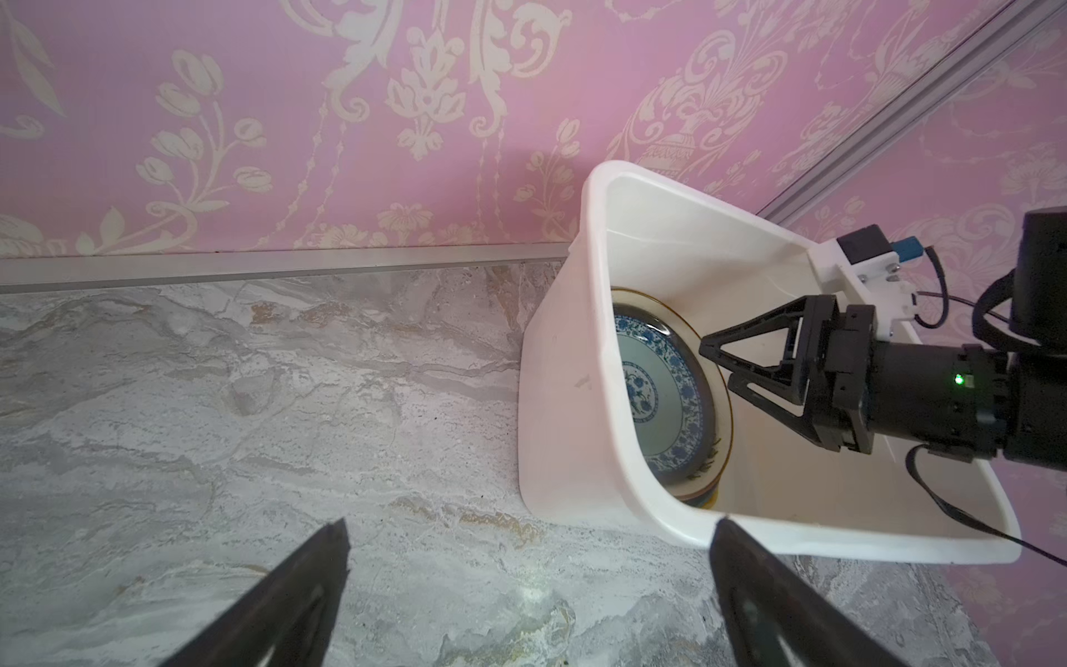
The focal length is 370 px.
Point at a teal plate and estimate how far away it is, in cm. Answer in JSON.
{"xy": [668, 390], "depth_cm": 35.3}
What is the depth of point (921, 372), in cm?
21.7
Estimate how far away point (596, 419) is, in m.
0.175
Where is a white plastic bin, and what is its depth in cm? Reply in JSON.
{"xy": [664, 242], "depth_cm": 31.9}
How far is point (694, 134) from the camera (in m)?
0.409
